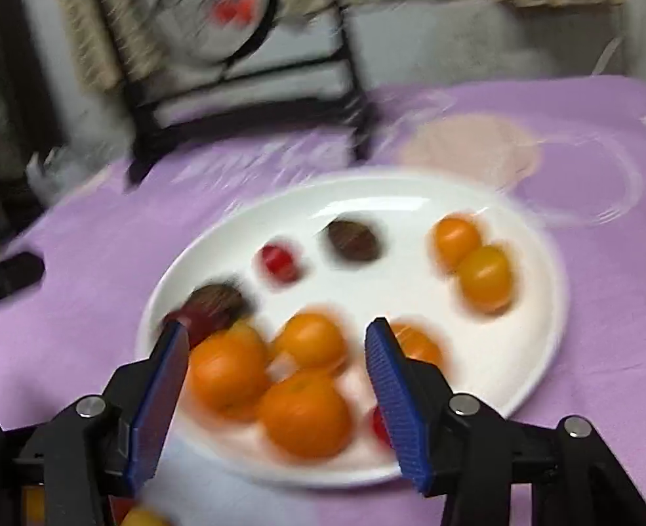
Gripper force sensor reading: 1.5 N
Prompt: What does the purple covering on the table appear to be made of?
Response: It appears to be made of fabric.

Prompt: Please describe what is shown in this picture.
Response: A gripper with two black jaws and blue inner pads is positioned over a white plate holding orange, red and dark brown fruits on a table with a purple covering.

Prompt: How far is the surface at (9, 19) away from the white plate seen at (404, 217)? Answer in cm.
Response: Approximately 166.8 cm.

Prompt: From where this photo was taken, how far away is the surface at (486, 108)? Answer in cm.
Response: It's 43.8 cm away.

Prompt: Estimate how far from the lens the white plate seen at (404, 217) is. Answer in cm.
Response: It's 31.2 cm away.

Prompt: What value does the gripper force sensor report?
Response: 1.5 N

